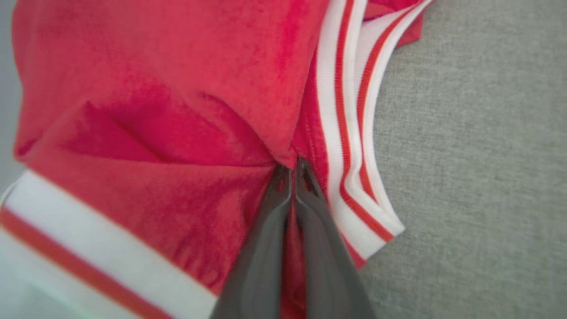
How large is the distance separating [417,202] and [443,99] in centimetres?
4.5

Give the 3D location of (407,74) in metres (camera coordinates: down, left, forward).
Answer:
(-0.035, -0.055, 0.095)

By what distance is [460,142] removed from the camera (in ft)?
0.274

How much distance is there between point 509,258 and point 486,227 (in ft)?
0.039

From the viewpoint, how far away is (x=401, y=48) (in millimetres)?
99

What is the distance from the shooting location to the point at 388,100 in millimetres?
93

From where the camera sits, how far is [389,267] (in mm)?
77

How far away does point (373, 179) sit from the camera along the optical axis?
8.6 cm

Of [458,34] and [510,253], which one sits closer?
[510,253]

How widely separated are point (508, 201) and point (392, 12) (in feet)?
0.293

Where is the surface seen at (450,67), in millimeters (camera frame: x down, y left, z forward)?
(-38, -73, 93)

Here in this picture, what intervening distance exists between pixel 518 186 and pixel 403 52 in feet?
0.232

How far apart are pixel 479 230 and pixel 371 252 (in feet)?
0.128

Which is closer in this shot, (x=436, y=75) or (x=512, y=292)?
(x=512, y=292)

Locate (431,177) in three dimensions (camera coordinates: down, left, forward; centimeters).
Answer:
(0.9, -5.7, 8.2)

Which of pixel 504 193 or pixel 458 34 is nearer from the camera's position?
pixel 504 193

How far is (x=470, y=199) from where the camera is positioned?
7.8 centimetres

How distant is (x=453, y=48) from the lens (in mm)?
95

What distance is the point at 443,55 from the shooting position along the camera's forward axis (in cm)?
9.5

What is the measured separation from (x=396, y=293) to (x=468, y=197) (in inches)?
1.73

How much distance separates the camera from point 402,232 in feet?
0.259
